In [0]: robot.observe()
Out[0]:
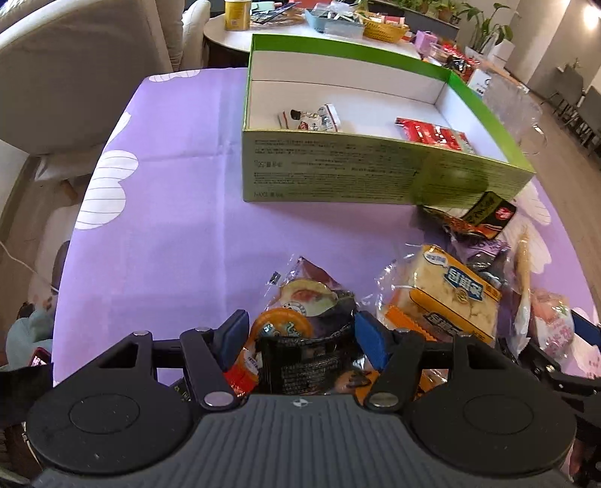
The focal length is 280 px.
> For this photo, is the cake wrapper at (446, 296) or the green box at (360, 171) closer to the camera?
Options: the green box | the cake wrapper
the cake wrapper
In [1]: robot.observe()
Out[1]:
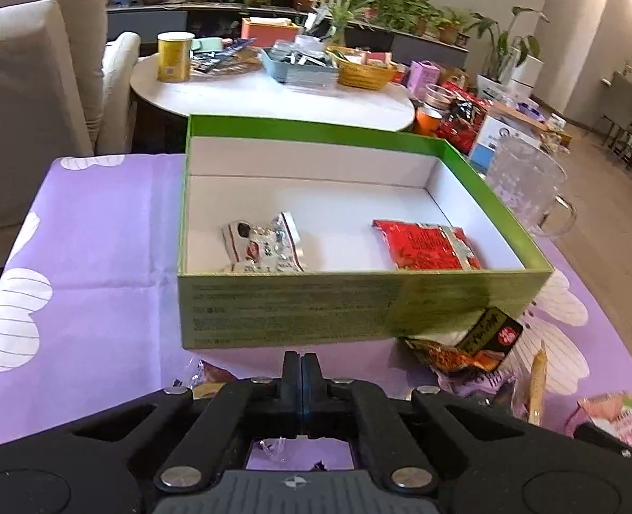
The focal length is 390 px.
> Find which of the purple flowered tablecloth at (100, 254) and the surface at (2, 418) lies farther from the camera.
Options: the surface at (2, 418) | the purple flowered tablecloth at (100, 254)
the purple flowered tablecloth at (100, 254)
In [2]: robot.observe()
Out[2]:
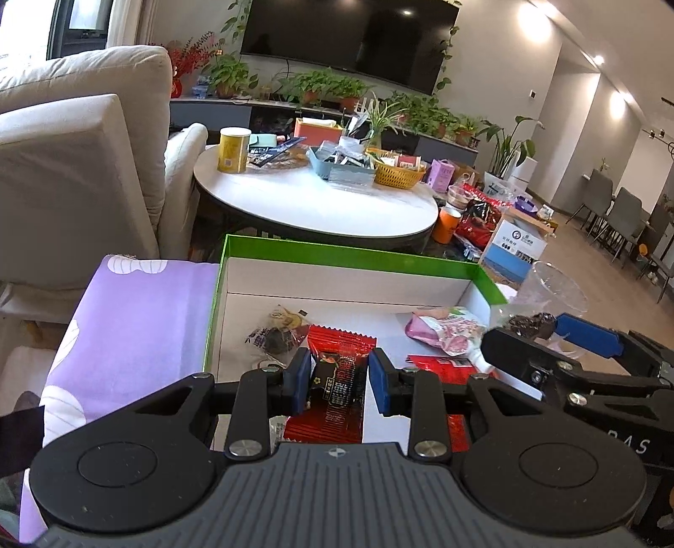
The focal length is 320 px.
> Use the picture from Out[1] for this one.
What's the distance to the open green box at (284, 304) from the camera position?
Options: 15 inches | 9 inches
9 inches
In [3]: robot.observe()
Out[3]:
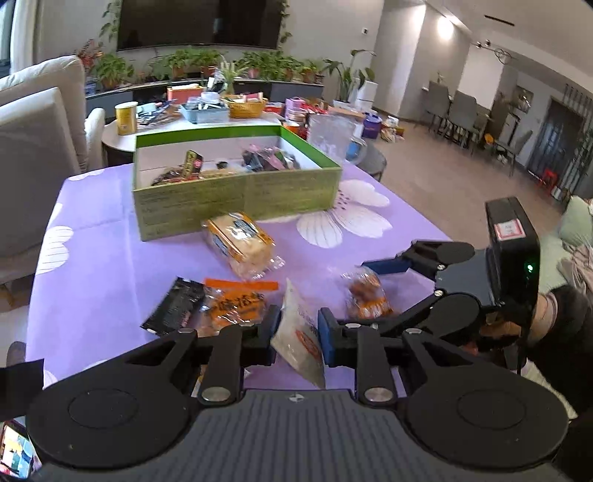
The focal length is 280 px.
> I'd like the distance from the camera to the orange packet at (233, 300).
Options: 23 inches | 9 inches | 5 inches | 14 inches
9 inches
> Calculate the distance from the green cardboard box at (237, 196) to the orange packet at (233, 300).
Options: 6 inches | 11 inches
6 inches
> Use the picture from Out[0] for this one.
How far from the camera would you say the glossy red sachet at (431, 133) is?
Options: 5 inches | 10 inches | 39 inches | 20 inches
10 inches
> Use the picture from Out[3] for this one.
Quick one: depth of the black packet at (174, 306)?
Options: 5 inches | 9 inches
9 inches
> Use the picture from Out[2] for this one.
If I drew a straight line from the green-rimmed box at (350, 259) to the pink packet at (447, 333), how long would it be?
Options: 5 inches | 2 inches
5 inches
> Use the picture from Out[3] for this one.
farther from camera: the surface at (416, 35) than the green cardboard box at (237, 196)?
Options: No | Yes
Yes
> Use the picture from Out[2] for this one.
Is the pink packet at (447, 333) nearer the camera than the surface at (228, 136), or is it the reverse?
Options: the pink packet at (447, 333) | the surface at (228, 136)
the pink packet at (447, 333)
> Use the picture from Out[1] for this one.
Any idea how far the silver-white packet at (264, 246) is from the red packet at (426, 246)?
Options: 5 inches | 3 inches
5 inches
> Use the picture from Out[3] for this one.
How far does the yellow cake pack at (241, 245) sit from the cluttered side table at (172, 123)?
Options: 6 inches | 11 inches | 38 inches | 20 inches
38 inches
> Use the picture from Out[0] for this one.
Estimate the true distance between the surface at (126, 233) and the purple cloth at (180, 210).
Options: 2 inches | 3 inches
2 inches
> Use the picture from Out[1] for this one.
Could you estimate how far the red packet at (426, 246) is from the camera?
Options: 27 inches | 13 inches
13 inches
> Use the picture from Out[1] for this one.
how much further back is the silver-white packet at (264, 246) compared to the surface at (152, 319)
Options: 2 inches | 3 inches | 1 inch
2 inches
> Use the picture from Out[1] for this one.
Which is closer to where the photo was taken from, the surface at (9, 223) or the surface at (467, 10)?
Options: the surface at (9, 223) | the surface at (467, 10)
the surface at (9, 223)
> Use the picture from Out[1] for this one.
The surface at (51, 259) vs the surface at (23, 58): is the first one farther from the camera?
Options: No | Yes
No
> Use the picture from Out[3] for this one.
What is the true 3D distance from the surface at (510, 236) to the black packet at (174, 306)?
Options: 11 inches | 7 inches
11 inches
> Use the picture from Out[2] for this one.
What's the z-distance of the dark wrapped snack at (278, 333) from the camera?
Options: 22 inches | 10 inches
10 inches
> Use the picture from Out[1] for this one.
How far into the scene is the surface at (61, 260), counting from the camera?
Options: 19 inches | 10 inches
10 inches
